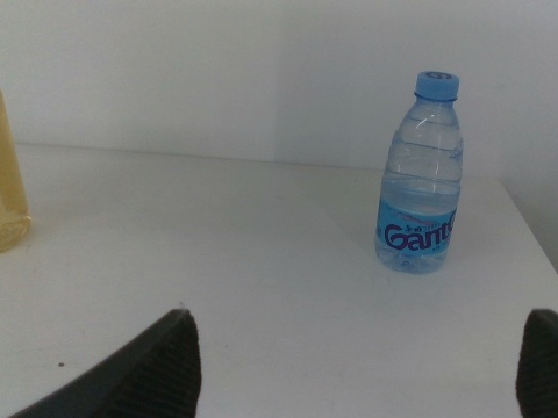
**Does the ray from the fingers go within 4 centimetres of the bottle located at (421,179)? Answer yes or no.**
no

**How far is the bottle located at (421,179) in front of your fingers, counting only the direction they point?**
11.4 inches

